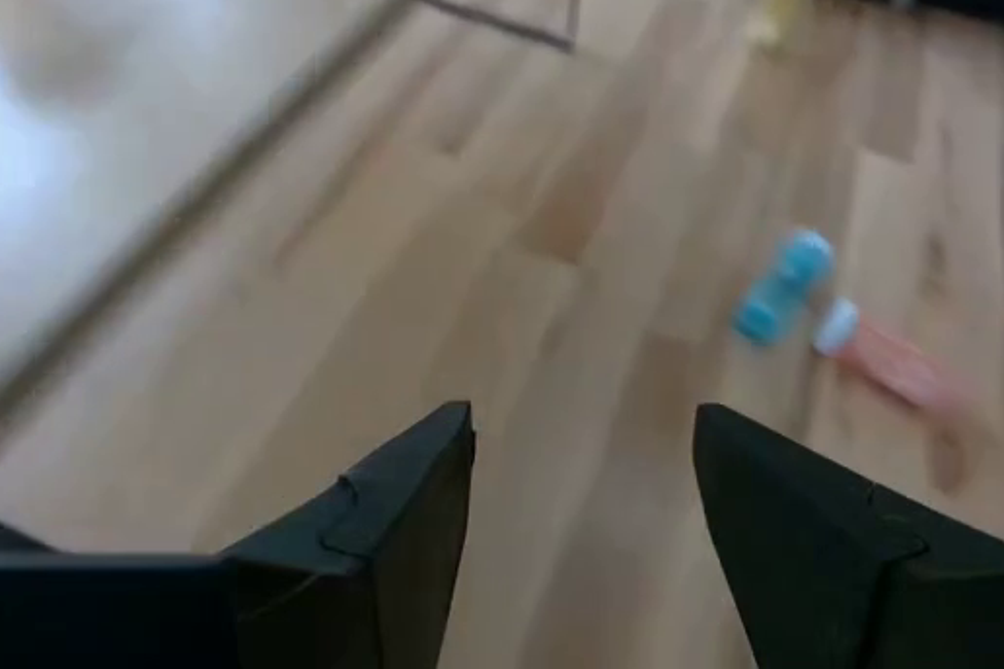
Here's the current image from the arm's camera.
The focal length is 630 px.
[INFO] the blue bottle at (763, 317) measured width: 2.4 cm
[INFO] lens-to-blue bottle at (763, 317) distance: 30.7 cm
